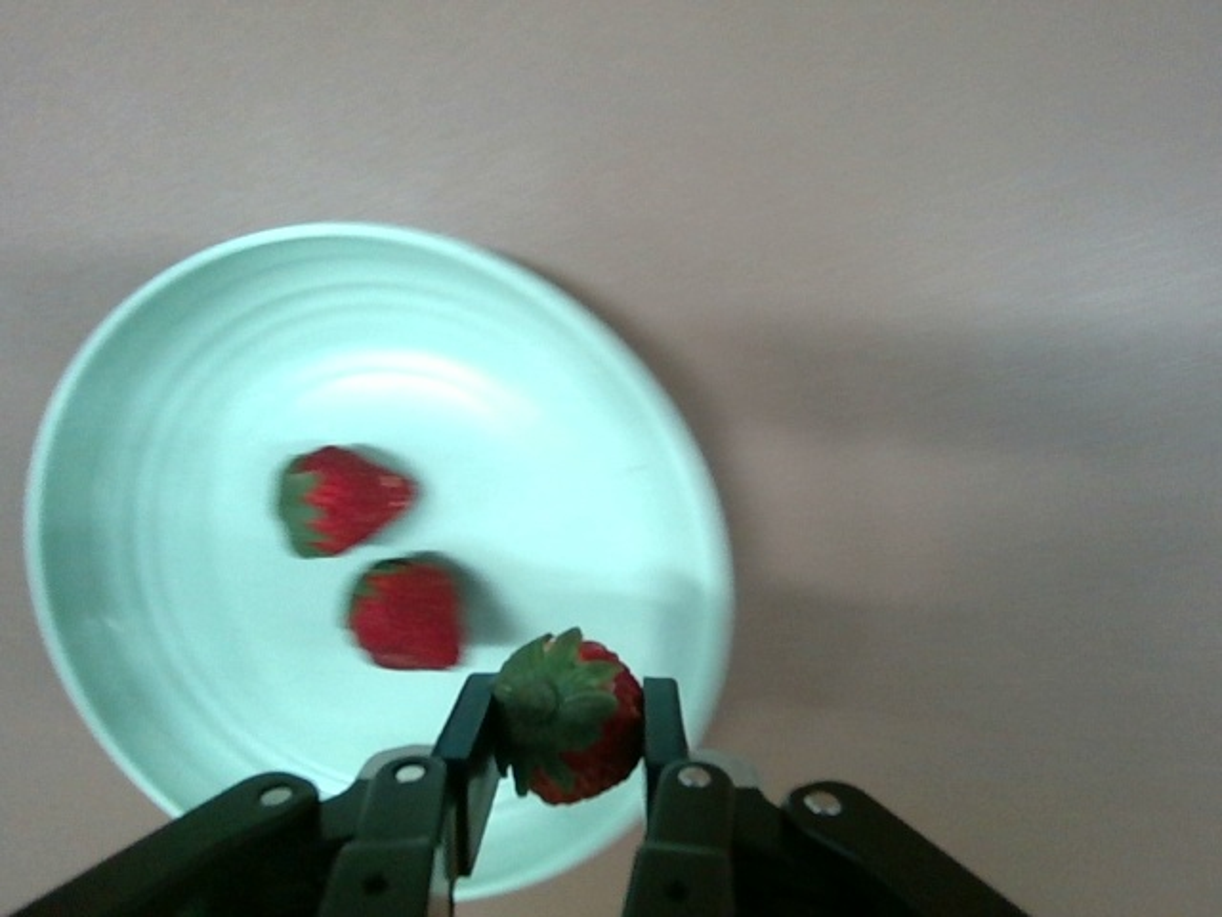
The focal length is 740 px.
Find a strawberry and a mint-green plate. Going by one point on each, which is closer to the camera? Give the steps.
Strawberry: at (566, 696), depth ≈ 13.8 cm
Mint-green plate: at (210, 663), depth ≈ 23.5 cm
Compare the depths: 13.8 < 23.5
Closer to the camera: strawberry
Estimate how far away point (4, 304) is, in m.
0.224
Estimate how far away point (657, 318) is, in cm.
20.7
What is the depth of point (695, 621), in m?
0.203
